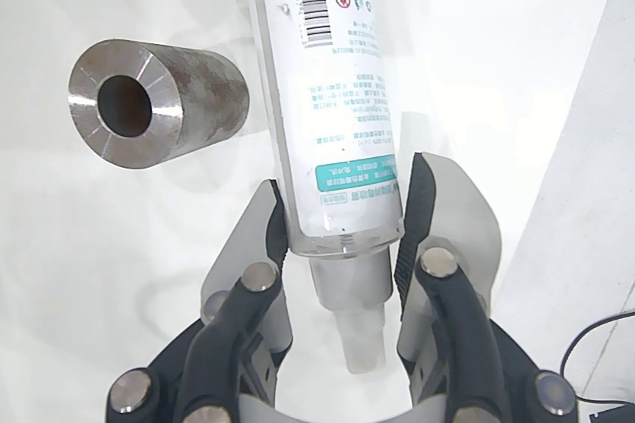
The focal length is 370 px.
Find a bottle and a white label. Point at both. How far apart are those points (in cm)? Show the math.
Bottle: pixel (327, 109), depth ≈ 9.6 cm
White label: pixel (327, 62), depth ≈ 9.5 cm
Difference across the image ≈ 1.2 cm
Depth difference = 9.6 - 9.5 = 0.1 cm
Total distance = √(difference across the image² + depth difference²) = √(1.2² + 0.1²) = 1.2 cm
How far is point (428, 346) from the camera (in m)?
0.081
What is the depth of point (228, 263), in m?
0.093
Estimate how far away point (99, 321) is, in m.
0.193
